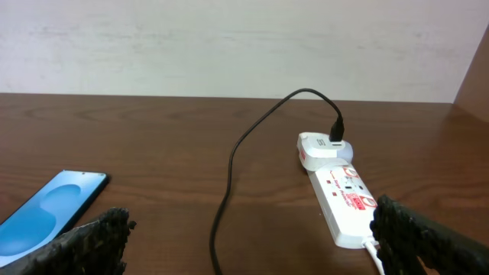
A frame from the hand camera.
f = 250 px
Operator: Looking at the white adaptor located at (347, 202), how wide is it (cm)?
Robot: Approximately 6.4 cm
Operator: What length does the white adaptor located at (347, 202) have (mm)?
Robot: Approximately 161 mm
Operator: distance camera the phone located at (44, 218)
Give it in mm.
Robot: Approximately 288 mm
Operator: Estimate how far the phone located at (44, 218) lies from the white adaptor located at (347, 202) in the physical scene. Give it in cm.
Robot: Approximately 35.8 cm
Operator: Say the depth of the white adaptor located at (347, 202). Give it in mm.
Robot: Approximately 295 mm
